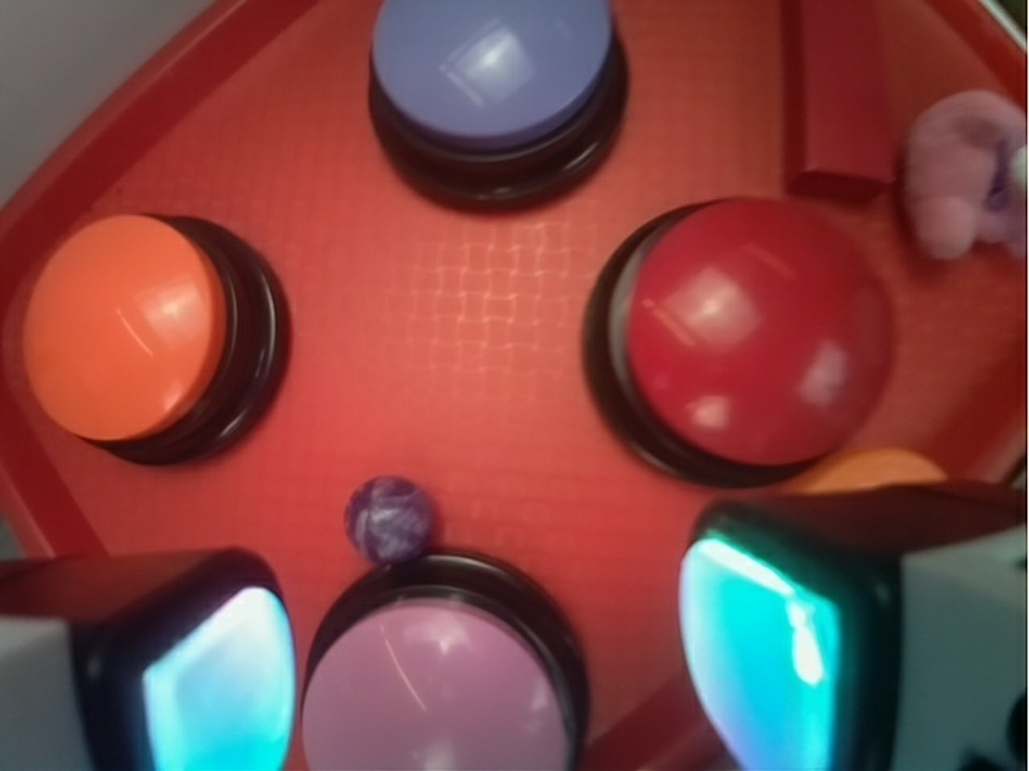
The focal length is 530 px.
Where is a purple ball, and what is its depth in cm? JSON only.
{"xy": [388, 518], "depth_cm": 14.5}
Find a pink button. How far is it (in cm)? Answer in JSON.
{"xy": [436, 693], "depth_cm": 13.2}
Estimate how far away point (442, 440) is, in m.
0.17
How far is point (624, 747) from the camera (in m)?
0.15
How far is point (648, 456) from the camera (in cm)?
15.0
